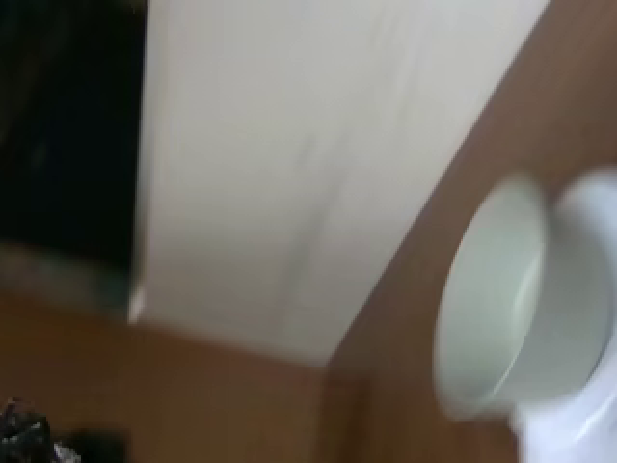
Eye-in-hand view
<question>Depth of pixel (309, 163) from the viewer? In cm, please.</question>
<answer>Its depth is about 80.8 centimeters.</answer>
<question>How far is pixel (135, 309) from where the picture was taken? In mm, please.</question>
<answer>1152 millimeters from the camera.</answer>
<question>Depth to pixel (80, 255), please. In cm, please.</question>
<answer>Roughly 116.0 centimeters from the viewpoint.</answer>
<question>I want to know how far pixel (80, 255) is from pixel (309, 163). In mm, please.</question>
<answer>They're about 555 millimeters apart.</answer>
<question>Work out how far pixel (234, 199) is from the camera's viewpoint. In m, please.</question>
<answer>0.888 meters, roughly.</answer>
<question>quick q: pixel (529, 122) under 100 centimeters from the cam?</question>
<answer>Yes.</answer>
